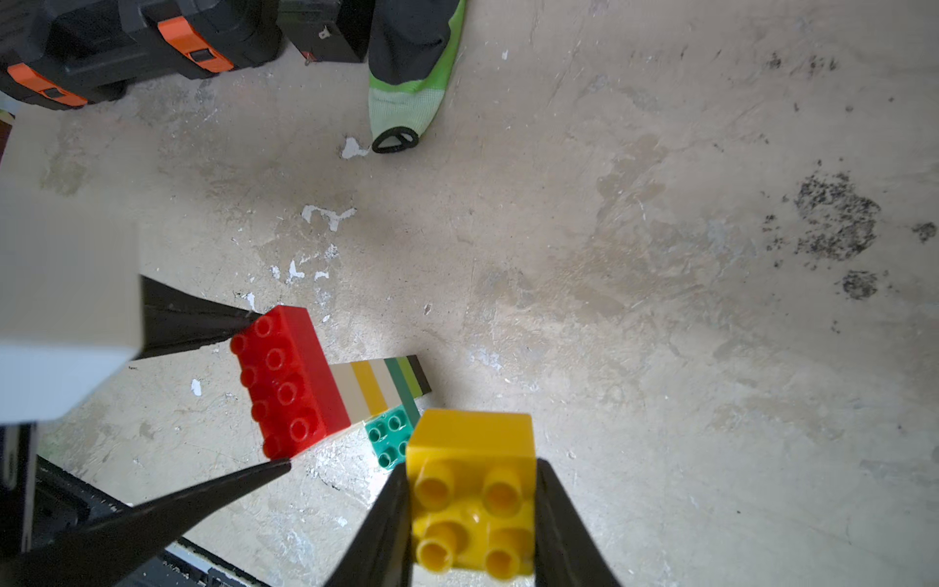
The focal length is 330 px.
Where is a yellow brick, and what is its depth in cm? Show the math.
Location: (471, 451)
Edges: (411, 493), (533, 496)
Size in the image = sqrt((533 - 411)^2 + (496 - 493)^2) = 122 px
Actual size ≈ 2.9 cm
Depth = focal length * actual size / size in the image = 330 * 2.9 / 122 = 7.8 cm
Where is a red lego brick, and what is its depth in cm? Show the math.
Location: (298, 408)
Edges: (261, 317), (310, 445)
Size in the image = sqrt((310 - 261)^2 + (445 - 317)^2) = 137 px
Actual size ≈ 6.1 cm
Depth = focal length * actual size / size in the image = 330 * 6.1 / 137 = 14.7 cm
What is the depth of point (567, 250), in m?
0.264
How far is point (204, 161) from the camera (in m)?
0.370
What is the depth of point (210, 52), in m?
0.339
